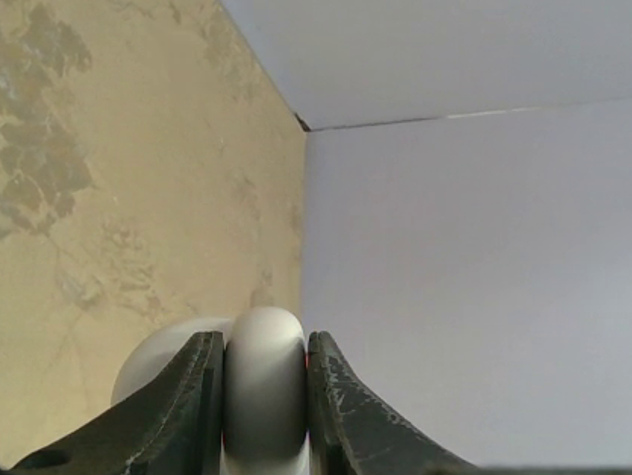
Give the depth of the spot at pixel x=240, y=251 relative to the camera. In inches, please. approx. 25.9in
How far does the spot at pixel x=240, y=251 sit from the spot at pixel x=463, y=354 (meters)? approx. 0.350m
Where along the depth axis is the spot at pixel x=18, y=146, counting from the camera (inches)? approx. 13.5in
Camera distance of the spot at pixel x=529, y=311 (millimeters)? approx. 801mm
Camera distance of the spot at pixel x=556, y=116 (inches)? approx. 34.6in
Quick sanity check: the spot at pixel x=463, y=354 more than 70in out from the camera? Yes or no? no
